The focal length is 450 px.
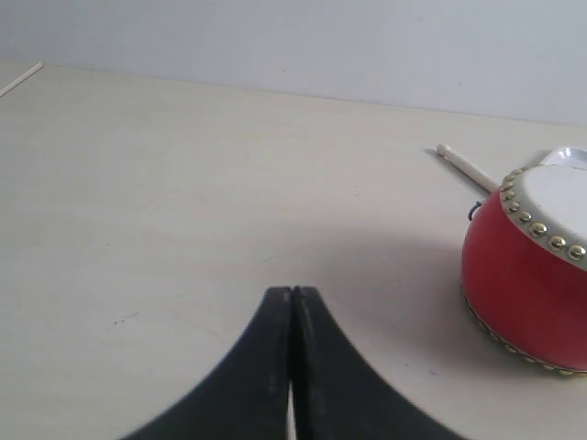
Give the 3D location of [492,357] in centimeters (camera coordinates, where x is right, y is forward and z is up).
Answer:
(14.2, 32.3, -11.2)

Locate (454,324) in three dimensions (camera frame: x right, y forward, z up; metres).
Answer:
(0.123, 0.343, -0.095)

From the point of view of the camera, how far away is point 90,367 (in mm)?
285

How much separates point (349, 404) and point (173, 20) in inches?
24.95

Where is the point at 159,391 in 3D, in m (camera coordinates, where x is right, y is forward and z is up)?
(-0.080, 0.276, -0.117)

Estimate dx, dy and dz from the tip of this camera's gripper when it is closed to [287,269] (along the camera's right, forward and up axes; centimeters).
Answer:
(-0.5, 25.3, -2.6)

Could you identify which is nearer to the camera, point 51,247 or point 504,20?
point 51,247

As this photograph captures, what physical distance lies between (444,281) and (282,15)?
40.8 centimetres

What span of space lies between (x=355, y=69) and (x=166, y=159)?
306 mm

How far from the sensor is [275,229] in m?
0.41

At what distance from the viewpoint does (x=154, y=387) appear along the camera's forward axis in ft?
0.91

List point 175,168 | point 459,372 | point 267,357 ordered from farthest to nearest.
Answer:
point 175,168 > point 459,372 > point 267,357

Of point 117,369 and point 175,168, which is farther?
point 175,168

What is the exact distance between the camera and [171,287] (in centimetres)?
34.4

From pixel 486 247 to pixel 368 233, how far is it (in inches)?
4.85

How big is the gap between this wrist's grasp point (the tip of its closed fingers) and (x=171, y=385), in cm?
19.6

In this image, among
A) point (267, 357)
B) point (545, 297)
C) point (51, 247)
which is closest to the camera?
point (267, 357)

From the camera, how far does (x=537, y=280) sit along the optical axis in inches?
11.17

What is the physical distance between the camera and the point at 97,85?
62.7cm

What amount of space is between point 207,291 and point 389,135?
350 millimetres

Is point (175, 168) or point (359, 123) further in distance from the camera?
point (359, 123)

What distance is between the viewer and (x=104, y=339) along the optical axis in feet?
0.99

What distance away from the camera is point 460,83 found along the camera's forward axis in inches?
25.40

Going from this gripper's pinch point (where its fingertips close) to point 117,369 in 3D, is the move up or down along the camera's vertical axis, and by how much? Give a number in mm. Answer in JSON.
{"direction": "down", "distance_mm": 75}

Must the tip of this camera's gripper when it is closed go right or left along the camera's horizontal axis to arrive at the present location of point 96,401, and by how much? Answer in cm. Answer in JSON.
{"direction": "left", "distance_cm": 11.6}

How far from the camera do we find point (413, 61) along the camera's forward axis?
0.63 m

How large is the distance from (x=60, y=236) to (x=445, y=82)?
52.8 centimetres
